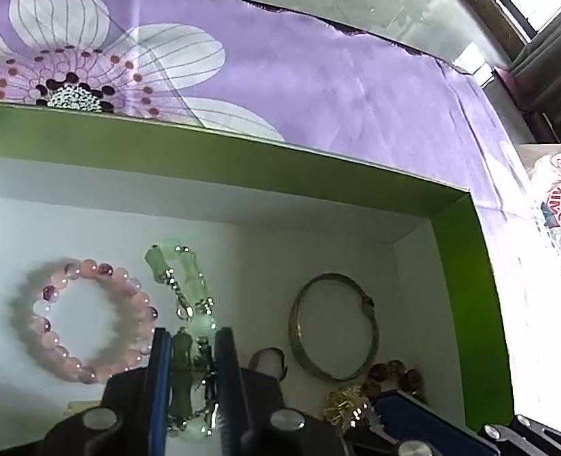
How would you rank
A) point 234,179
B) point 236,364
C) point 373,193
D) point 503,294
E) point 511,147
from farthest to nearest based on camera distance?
point 511,147
point 503,294
point 373,193
point 234,179
point 236,364

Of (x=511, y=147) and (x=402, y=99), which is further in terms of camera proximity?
(x=511, y=147)

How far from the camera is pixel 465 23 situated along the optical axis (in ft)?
6.856

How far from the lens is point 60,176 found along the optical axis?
162mm

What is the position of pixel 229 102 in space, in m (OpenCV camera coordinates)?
(-0.032, -0.083, 0.268)

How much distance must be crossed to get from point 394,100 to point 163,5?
0.219 meters

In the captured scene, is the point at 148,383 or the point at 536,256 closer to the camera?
the point at 148,383

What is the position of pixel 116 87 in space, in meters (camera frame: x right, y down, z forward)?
(-0.098, -0.088, 0.232)

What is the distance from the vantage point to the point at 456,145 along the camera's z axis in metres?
0.391

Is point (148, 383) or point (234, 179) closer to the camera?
point (148, 383)

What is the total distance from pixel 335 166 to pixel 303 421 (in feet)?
0.410

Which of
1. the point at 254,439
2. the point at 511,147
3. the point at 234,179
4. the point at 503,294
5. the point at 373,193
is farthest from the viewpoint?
the point at 511,147

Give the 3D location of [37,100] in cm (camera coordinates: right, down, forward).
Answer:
(-13.6, -7.6, 20.2)

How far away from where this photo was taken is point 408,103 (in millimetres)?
379

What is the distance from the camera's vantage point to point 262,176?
7.30 inches

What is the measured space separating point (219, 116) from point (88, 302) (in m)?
0.145

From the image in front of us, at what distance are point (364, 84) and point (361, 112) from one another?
1.63 inches

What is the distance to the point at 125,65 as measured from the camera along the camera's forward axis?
238 mm

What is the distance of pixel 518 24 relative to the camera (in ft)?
7.317

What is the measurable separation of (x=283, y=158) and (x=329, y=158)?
0.020 meters

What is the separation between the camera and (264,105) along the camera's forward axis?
11.12 inches

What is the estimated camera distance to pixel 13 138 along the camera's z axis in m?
0.134

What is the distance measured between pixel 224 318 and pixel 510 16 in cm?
295.8
